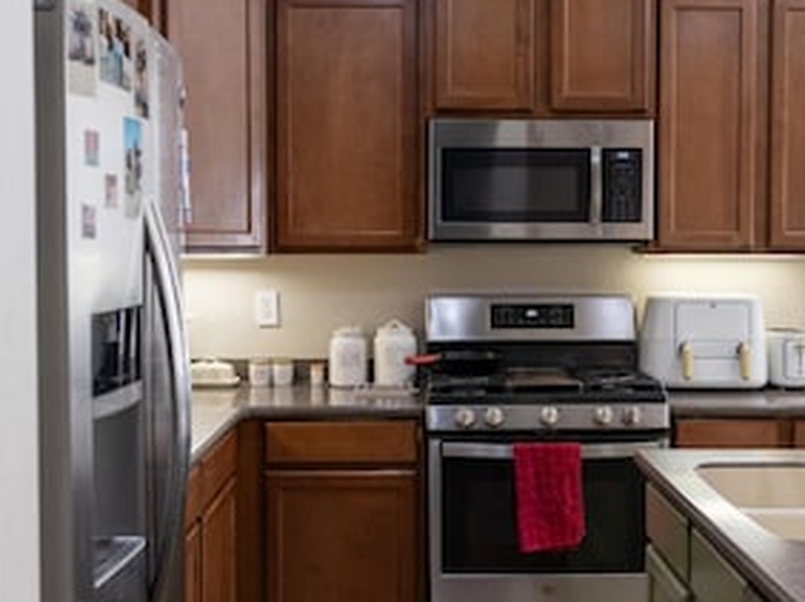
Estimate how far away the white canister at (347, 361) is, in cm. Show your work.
Endpoints: (348, 326), (347, 389)
Real size ≈ 21.6 cm
Size in pixels = √((348 - 347)² + (389 - 326)²) = 63 px
Focal length ≈ 1160 px
Depth = focal length · real size / size in pixels = 1160 · 21.6 / 63 = 397.7 cm
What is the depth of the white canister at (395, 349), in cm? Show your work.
Endpoints: (395, 319), (395, 388)
Real size ≈ 23.9 cm
Size in pixels = 388 - 319 = 69 px
Depth = focal length · real size / size in pixels = 1160 · 23.9 / 69 = 401.8 cm
